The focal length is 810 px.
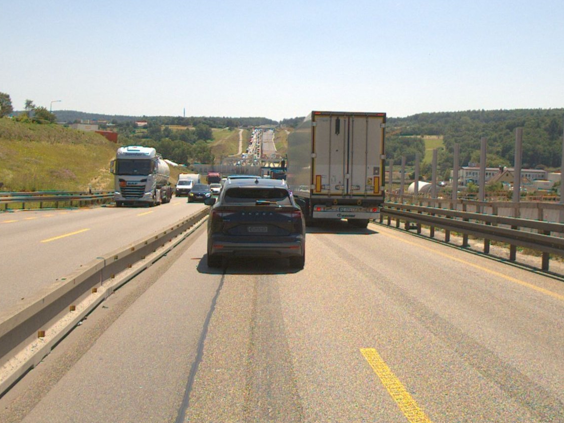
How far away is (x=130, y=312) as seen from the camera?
388 inches

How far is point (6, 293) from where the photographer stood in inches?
442

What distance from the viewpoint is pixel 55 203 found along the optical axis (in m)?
46.2

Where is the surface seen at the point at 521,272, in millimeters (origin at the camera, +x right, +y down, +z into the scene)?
(4517, 1085, 15411)

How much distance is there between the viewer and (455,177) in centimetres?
4251

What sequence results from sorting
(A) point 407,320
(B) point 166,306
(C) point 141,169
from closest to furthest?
(A) point 407,320
(B) point 166,306
(C) point 141,169

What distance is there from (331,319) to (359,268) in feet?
19.4

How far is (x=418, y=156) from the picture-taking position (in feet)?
172

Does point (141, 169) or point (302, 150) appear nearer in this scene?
point (302, 150)

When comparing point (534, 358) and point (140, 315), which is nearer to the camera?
point (534, 358)

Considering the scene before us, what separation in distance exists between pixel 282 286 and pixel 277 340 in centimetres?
436

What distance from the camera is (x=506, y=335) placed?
28.1 feet

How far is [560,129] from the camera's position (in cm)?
2729

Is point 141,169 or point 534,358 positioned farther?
point 141,169

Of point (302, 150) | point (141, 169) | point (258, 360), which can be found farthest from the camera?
point (141, 169)

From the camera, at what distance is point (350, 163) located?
91.3ft

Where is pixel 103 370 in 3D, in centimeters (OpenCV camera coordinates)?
(-148, 125, 671)

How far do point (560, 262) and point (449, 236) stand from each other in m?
8.83

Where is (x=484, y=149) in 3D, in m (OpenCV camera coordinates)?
(9.33, -2.74, 37.45)

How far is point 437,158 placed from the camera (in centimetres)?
4744

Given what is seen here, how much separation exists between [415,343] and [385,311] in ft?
6.95

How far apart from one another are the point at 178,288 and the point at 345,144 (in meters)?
16.7

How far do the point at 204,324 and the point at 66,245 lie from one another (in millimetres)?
11590
